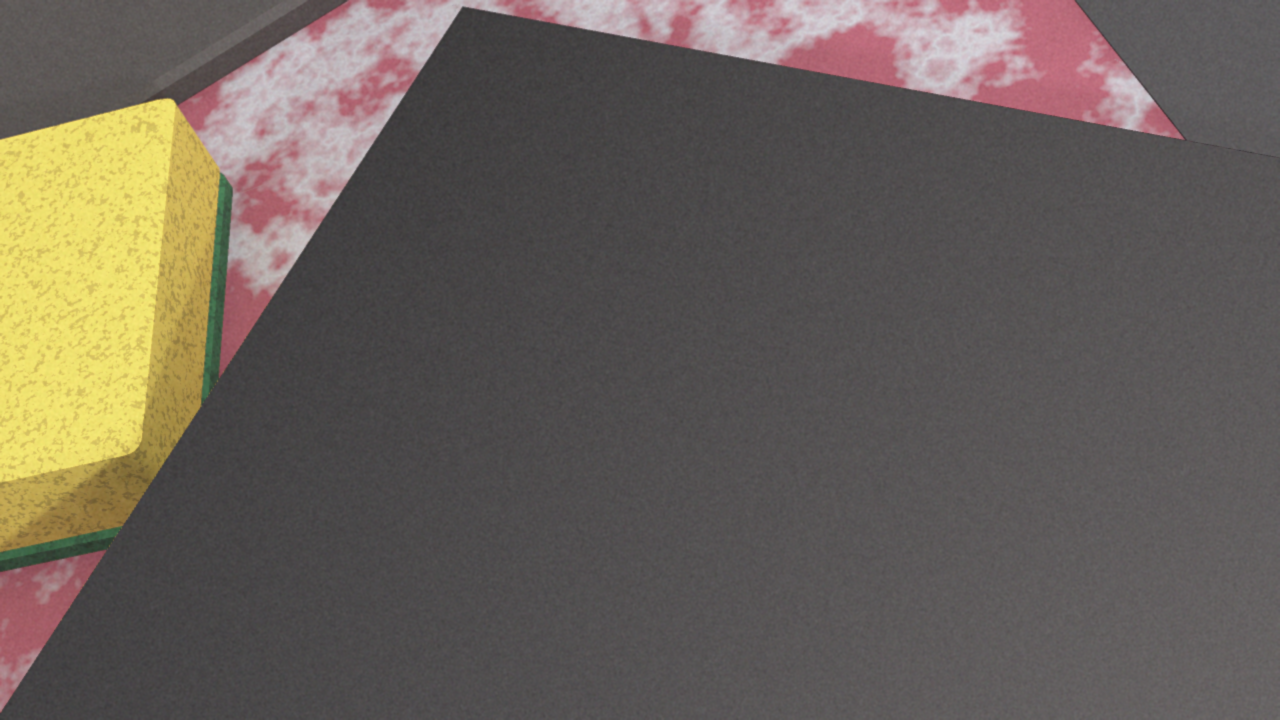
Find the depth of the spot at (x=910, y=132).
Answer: 37.6 centimetres
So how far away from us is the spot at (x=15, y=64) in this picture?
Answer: 51.6 centimetres
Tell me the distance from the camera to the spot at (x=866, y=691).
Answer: 31.7 centimetres
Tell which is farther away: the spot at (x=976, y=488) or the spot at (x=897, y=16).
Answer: the spot at (x=897, y=16)
